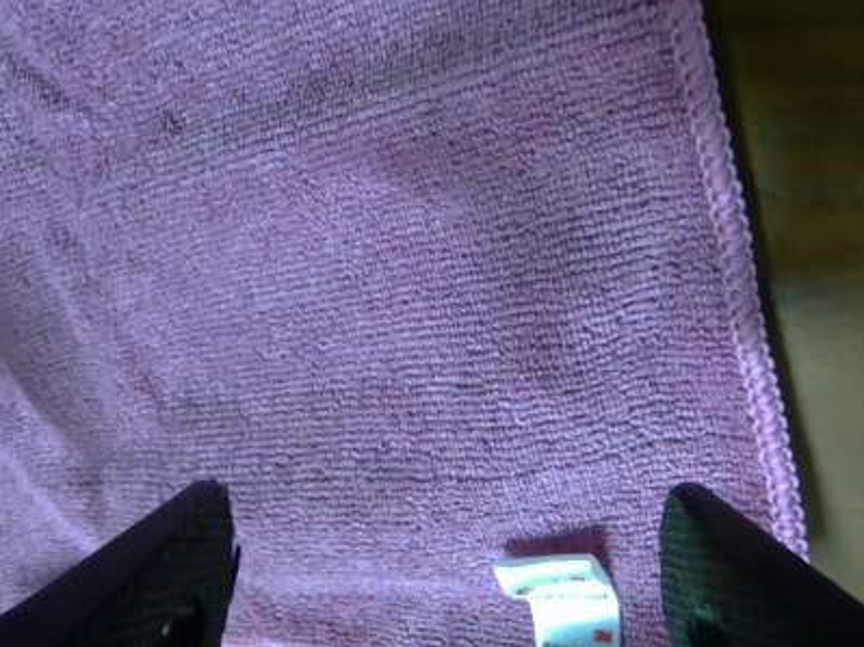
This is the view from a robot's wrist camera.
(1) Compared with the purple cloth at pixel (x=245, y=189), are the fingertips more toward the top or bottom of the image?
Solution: bottom
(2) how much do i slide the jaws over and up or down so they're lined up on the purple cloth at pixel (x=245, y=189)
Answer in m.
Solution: left by 0.041 metres, up by 0.027 metres
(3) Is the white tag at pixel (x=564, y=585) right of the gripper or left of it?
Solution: right
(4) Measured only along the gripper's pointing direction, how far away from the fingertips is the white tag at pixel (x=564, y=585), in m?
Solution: 0.036 metres
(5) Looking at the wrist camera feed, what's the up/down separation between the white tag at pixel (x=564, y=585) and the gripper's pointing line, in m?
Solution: down by 0.049 metres
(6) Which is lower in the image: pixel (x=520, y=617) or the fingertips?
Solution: pixel (x=520, y=617)
